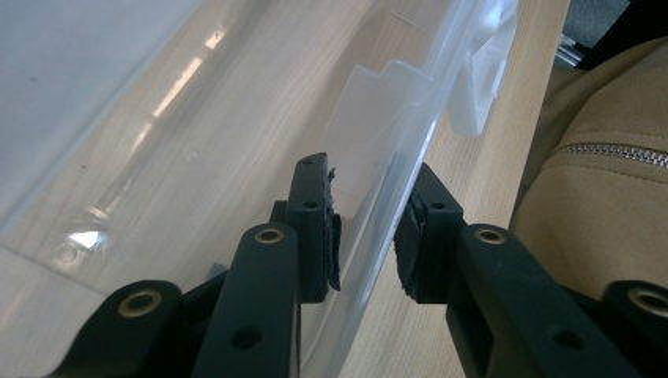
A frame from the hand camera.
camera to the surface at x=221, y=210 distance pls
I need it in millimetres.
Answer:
163 mm.
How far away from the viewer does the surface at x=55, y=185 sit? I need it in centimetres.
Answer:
15.0 cm.
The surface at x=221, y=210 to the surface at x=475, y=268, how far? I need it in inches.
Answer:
5.1 in.
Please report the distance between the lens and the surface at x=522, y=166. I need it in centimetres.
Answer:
20.8 cm.
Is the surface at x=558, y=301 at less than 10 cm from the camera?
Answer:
Yes.
